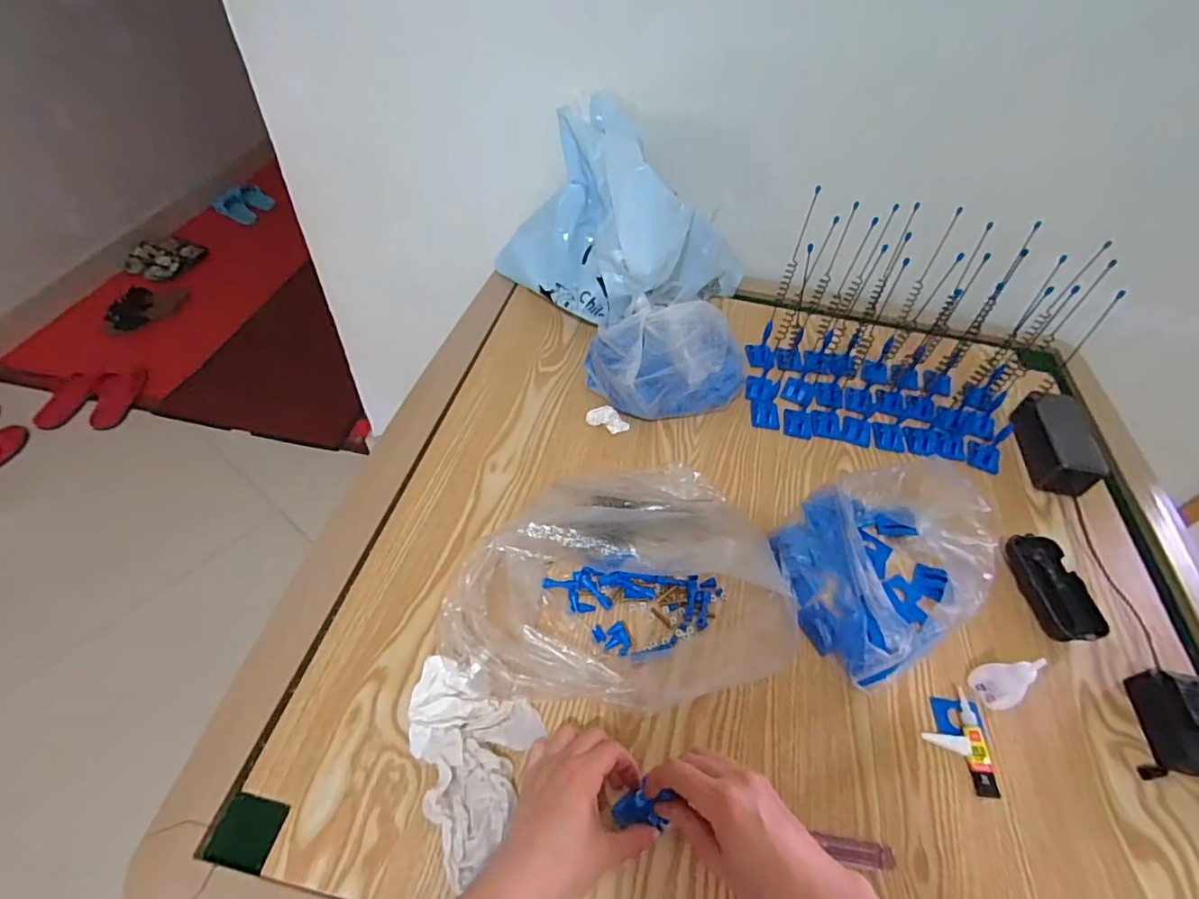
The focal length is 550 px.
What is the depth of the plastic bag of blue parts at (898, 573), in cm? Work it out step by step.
Endpoints: (801, 629), (981, 494)
Actual size ≈ 21.1 cm
Size in pixels = sqrt((981 - 801)^2 + (629 - 494)^2) = 225 px
Distance = focal length * actual size / size in pixels = 550 * 21.1 / 225 = 51.6 cm
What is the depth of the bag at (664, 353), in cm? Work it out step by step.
Endpoints: (584, 361), (746, 361)
Actual size ≈ 20.0 cm
Size in pixels = 746 - 584 = 162 px
Distance = focal length * actual size / size in pixels = 550 * 20.0 / 162 = 67.9 cm
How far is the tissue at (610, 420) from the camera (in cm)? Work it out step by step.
Endpoints: (588, 411), (629, 429)
Actual size ≈ 5.4 cm
Size in pixels = sqrt((629 - 588)^2 + (429 - 411)^2) = 45 px
Distance = focal length * actual size / size in pixels = 550 * 5.4 / 45 = 66.0 cm
